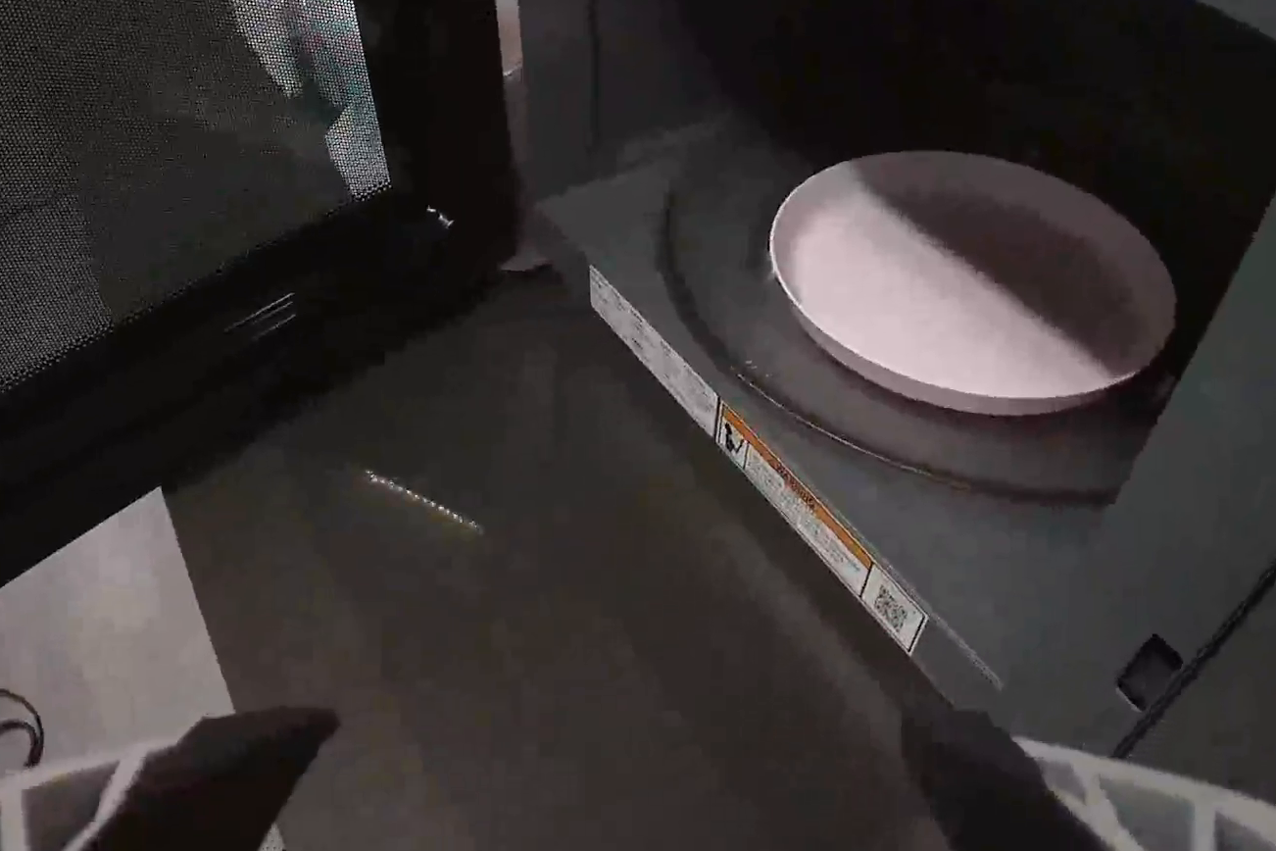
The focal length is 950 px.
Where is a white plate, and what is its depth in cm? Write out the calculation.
Location: (977, 284)
Edges: (770, 236), (1171, 329)
Span in the image = √((1171 - 770)² + (329 - 236)²) = 412 px
Actual span ≈ 18.2 cm
Depth = focal length · actual span / span in the image = 950 · 18.2 / 412 = 42.0 cm
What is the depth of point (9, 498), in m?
0.392
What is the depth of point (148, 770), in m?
0.085
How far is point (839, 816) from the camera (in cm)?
33.9
